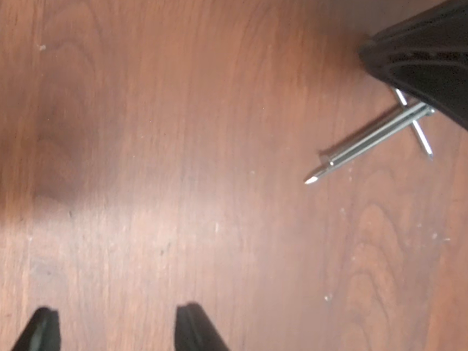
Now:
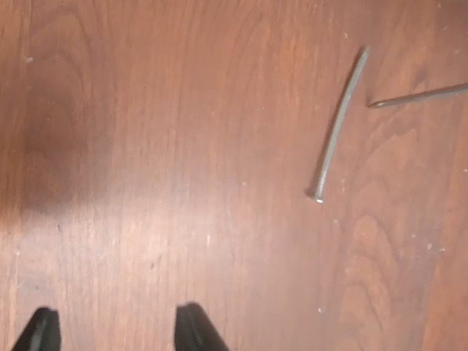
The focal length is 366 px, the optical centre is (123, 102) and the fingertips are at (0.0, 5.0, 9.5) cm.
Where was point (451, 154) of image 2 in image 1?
[456, 144]
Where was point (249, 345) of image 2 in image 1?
[257, 333]
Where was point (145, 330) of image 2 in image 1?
[154, 317]
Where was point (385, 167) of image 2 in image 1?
[391, 157]
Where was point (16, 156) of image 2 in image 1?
[28, 143]
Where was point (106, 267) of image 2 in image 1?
[116, 253]
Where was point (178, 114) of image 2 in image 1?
[187, 102]
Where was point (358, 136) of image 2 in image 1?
[364, 125]
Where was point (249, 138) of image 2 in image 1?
[257, 127]
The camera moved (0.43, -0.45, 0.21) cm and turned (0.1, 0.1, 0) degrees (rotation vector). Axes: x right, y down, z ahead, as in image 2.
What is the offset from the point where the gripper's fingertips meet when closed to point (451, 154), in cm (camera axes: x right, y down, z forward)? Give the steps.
In image 1: (456, 144)
Lens distortion: small
With the camera's turn undone = (456, 144) rotated by (-0.1, -0.1, 0) degrees = (455, 145)
Shift in y = 145 - 154 = -9 px, too small to triangulate
Estimated depth ≈ 19.2 cm
Right of the camera ≈ 17.3 cm
Down from the camera ≈ 2.5 cm
Offset = (right, down, depth) - fingertips = (17.3, 2.5, 19.2) - (0.0, 5.0, 9.5) = (17.3, -2.5, 9.7) cm
Would the fingertips close on that exact spot? no
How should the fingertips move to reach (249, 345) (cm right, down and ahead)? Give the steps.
In image 1: (257, 333)
Lens distortion: small, but non-square pixels can throw off triangulation
Estimated depth ≈ 17.9 cm
Right of the camera ≈ 6.2 cm
Down from the camera ≈ 11.2 cm
Offset = (right, down, depth) - fingertips = (6.2, 11.2, 17.9) - (0.0, 5.0, 9.5) = (6.2, 6.2, 8.4) cm
Would the fingertips close on that exact spot? no
